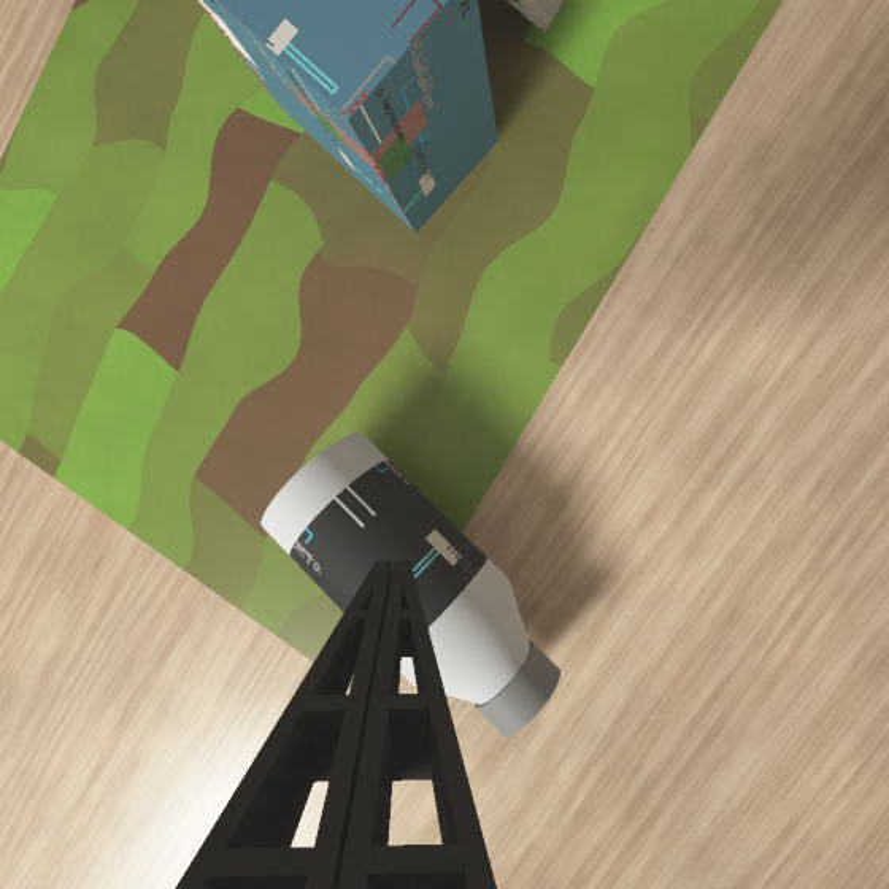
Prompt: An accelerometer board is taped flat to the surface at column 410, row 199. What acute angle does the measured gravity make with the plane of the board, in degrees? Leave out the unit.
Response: 0

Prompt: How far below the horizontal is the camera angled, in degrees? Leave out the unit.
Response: 80

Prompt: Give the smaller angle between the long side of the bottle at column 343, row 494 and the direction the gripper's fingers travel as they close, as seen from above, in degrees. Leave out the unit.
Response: 44

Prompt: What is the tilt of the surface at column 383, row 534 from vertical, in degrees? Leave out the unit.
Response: 62

